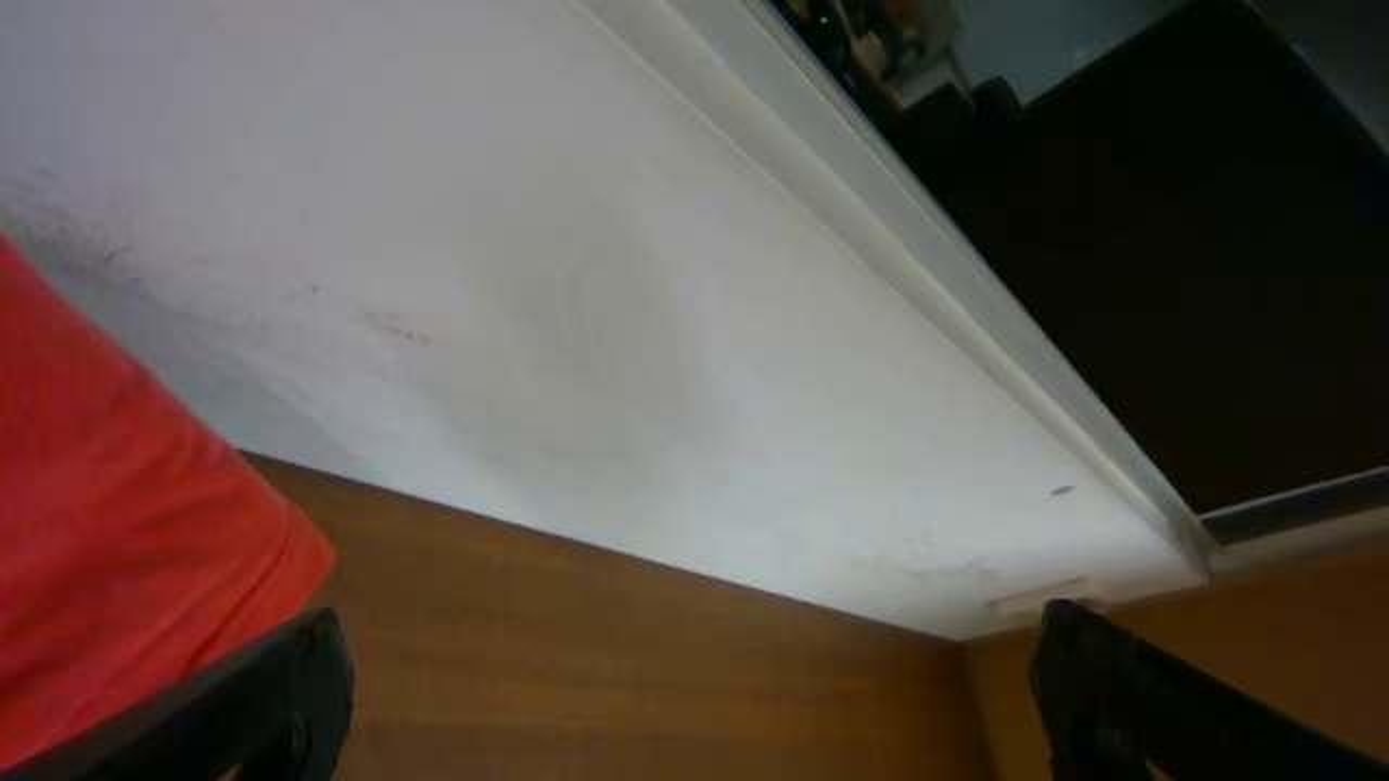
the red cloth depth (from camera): 25.8cm
